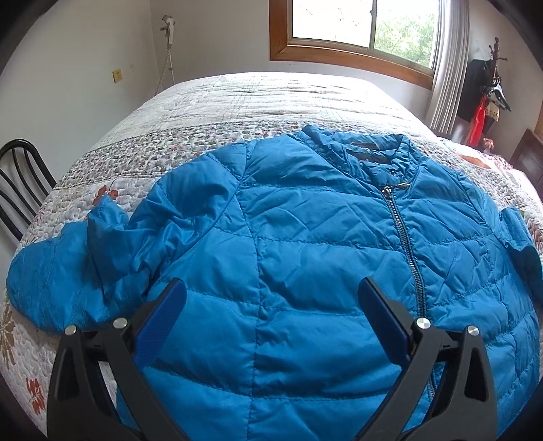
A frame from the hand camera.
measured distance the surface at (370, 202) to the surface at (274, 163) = 114 mm
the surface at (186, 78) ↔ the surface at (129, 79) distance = 494 mm
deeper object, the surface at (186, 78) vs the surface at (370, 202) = the surface at (186, 78)
